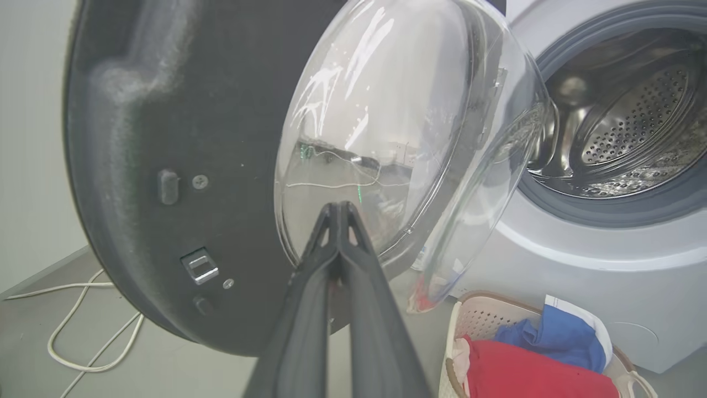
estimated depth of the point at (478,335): 0.571 meters
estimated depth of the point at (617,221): 0.445 meters
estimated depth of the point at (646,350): 0.507 meters
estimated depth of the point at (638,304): 0.472 meters
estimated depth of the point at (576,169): 0.762 meters
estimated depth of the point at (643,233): 0.434 meters
